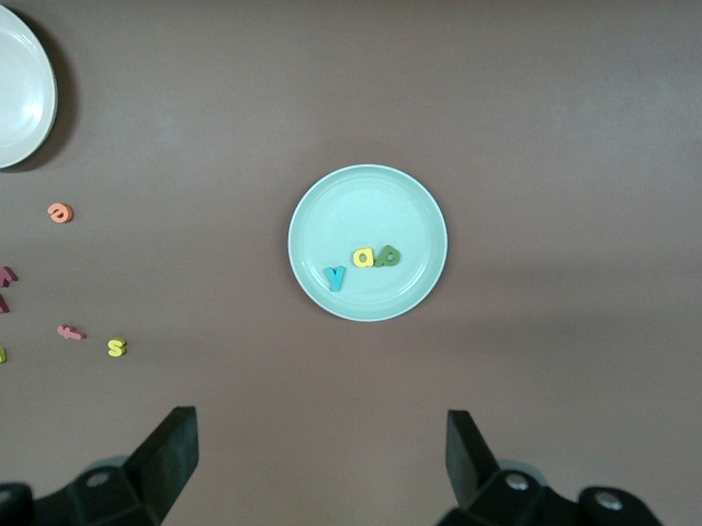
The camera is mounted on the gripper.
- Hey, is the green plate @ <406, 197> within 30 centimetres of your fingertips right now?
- No.
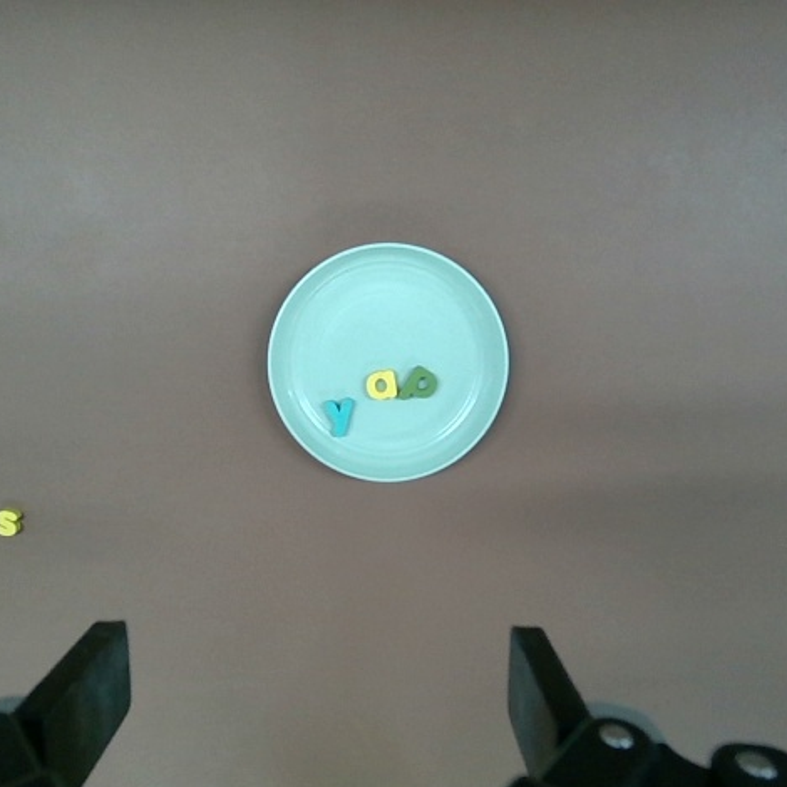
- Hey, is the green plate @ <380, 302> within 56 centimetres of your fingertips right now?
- Yes.
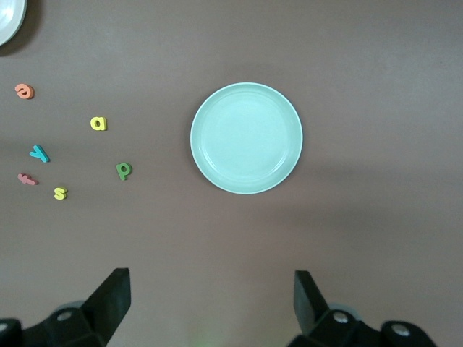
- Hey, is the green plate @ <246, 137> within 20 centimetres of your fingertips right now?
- No.
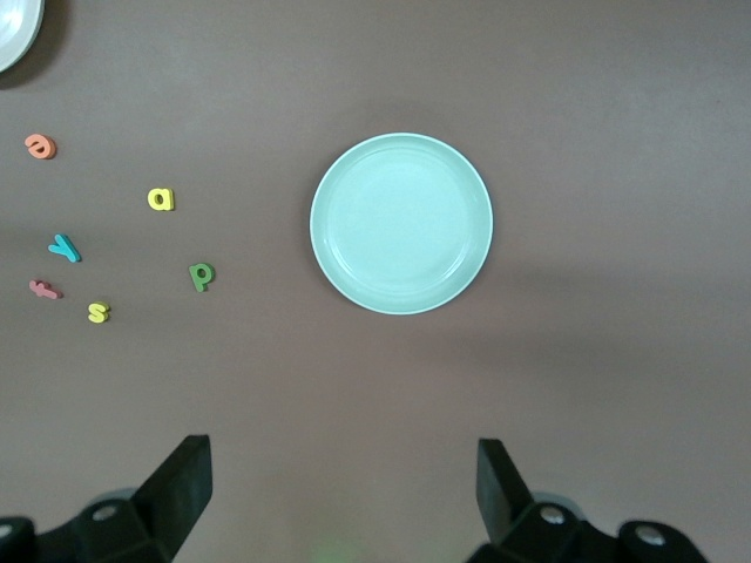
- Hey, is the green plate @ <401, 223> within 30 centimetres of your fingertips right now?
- No.
